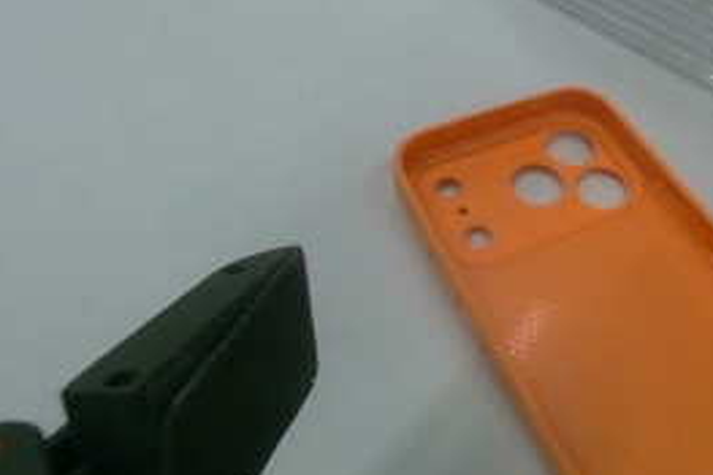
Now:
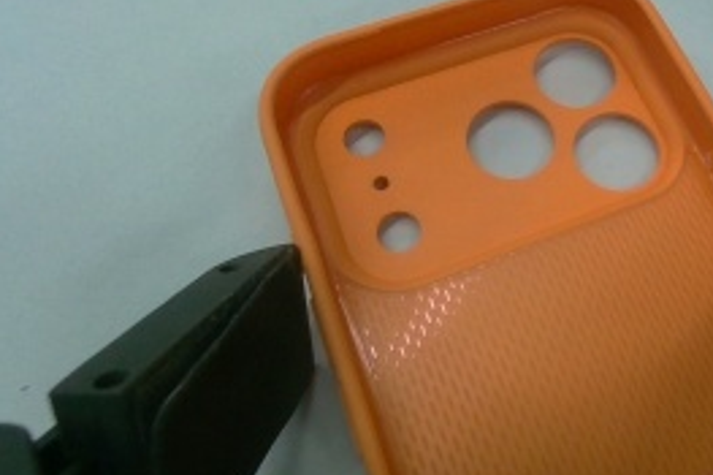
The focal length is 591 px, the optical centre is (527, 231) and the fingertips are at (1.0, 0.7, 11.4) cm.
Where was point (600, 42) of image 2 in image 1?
[583, 129]
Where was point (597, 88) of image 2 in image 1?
[584, 155]
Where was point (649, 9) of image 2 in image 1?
[613, 108]
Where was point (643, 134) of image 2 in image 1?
[615, 178]
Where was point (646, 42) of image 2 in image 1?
[612, 127]
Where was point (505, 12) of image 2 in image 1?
[526, 112]
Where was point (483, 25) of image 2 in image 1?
[511, 122]
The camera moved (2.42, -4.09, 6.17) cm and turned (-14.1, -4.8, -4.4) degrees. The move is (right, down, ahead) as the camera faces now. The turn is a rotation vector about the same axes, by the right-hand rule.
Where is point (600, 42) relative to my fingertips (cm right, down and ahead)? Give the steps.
Same point in image 1: (583, 129)
Lens distortion: small
Without the rotation = (583, 129) rotated by (14.1, 4.8, 4.4) degrees = (654, -26)
Shift in y = -26 − 42 = -68 px
Pixels from centre = -26 − 231 = -257 px
Depth = (focal length × move down − pixels from centre × move ahead) ÷ shift = (591 × (-4.09) − (-257) × 6.17) ÷ (-68) = (-2417.19 − (-1585.69)) ÷ (-68) = -831.5 ÷ (-68) = 12.2 cm
Right of the camera = (x − centre x) × depth ÷ focal length = (600 − 527) × 12.2 ÷ 591 = 1.5 cm
Down from the camera = (y − centre y) × depth ÷ focal length = (42 − 231) × 12.2 ÷ 591 = -3.9 cm
From the fingertips = (right, down, depth) − fingertips = (1.5, -3.9, 12.2) − (1.0, 0.7, 11.4) = (0.5, -4.6, 0.8) cm
If I closed now, would that point be between the fingertips? no
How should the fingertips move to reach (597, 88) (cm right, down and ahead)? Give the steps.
Same point in image 1: (584, 155)
Lens distortion: small
Without the rotation = (584, 155) rotated by (14.1, 4.8, 4.4) degrees = (652, 4)
Shift in y = 4 − 88 = -84 px
Pixels from centre = 4 − 231 = -227 px
Depth = (focal length × move down − pixels from centre × move ahead) ÷ shift = (591 × (-4.09) − (-227) × 6.17) ÷ (-84) = (-2417.19 − (-1400.59)) ÷ (-84) = -1016.6 ÷ (-84) = 12.1 cm
Right of the camera = (x − centre x) × depth ÷ focal length = (597 − 527) × 12.1 ÷ 591 = 1.4 cm
Down from the camera = (y − centre y) × depth ÷ focal length = (88 − 231) × 12.1 ÷ 591 = -2.9 cm
From the fingertips = (right, down, depth) − fingertips = (1.4, -2.9, 12.1) − (1.0, 0.7, 11.4) = (0.4, -3.6, 0.7) cm
If I closed now, would that point be between the fingertips? no
